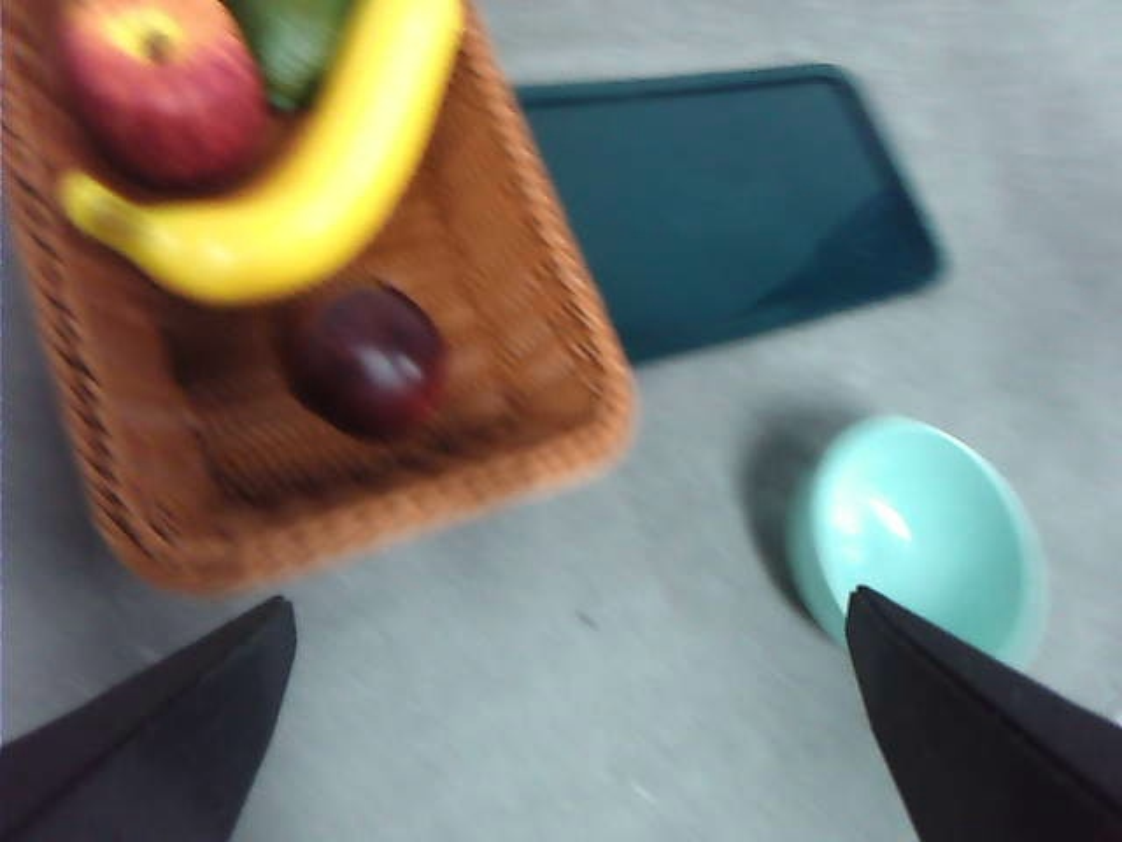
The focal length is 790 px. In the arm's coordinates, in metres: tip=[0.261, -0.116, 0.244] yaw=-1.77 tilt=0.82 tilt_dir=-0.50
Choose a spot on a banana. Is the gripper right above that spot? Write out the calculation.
Banana: at (267, 241)
Spot straight below the gripper: (412, 711)
Gap right in the image ≈ -0.075 m
Gap up in the image ≈ 0.162 m
Image right, in the arm's axes = (cos(yaw), sin(yaw)) = (cos(-1.77), sin(-1.77)) = (-0.198, -0.980)
Image up, in the arm's axes = (-sin(yaw), cos(yaw)) = (0.980, -0.198)
Move = gap right · image right + gap up · image up = -0.075 · (-0.198, -0.980) + 0.162 · (0.980, -0.198) = (0.174, 0.041) m
New position = tip + move = (0.261, -0.116) + (0.174, 0.041) = (0.435, -0.075) m
Distance to move = √(0.174² + 0.041²) = 0.179 m
Lined up (within 0.02 m)? 0.179 ≥ 0.02, so no
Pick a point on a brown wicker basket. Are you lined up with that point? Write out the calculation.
Brown wicker basket: at (223, 490)
Spot straight below the gripper: (412, 711)
Gap right in the image ≈ -0.081 m
Gap up in the image ≈ 0.078 m
Image right, in the arm's axes = (cos(yaw), sin(yaw)) = (cos(-1.77), sin(-1.77)) = (-0.198, -0.980)
Image up, in the arm's axes = (-sin(yaw), cos(yaw)) = (0.980, -0.198)
Move = gap right · image right + gap up · image up = -0.081 · (-0.198, -0.980) + 0.078 · (0.980, -0.198) = (0.092, 0.064) m
New position = tip + move = (0.261, -0.116) + (0.092, 0.064) = (0.353, -0.052) m
Distance to move = √(0.092² + 0.064²) = 0.112 m
Lined up (within 0.02 m)? 0.112 ≥ 0.02, so no
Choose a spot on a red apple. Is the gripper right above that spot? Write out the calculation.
Red apple: at (169, 88)
Spot straight below the gripper: (412, 711)
Gap right in the image ≈ -0.112 m
Gap up in the image ≈ 0.200 m
Image right, in the arm's axes = (cos(yaw), sin(yaw)) = (cos(-1.77), sin(-1.77)) = (-0.198, -0.980)
Image up, in the arm's axes = (-sin(yaw), cos(yaw)) = (0.980, -0.198)
Move = gap right · image right + gap up · image up = -0.112 · (-0.198, -0.980) + 0.200 · (0.980, -0.198) = (0.218, 0.070) m
New position = tip + move = (0.261, -0.116) + (0.218, 0.070) = (0.479, -0.046) m
Distance to move = √(0.218² + 0.070²) = 0.229 m
Lined up (within 0.02 m)? 0.229 ≥ 0.02, so no
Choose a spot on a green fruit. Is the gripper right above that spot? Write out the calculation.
Green fruit: at (290, 34)
Spot straight below the gripper: (412, 711)
Gap right in the image ≈ -0.079 m
Gap up in the image ≈ 0.254 m
Image right, in the arm's axes = (cos(yaw), sin(yaw)) = (cos(-1.77), sin(-1.77)) = (-0.198, -0.980)
Image up, in the arm's axes = (-sin(yaw), cos(yaw)) = (0.980, -0.198)
Move = gap right · image right + gap up · image up = -0.079 · (-0.198, -0.980) + 0.254 · (0.980, -0.198) = (0.265, 0.027) m
New position = tip + move = (0.261, -0.116) + (0.265, 0.027) = (0.526, -0.089) m
Distance to move = √(0.265² + 0.027²) = 0.266 m
Lined up (within 0.02 m)? 0.266 ≥ 0.02, so no
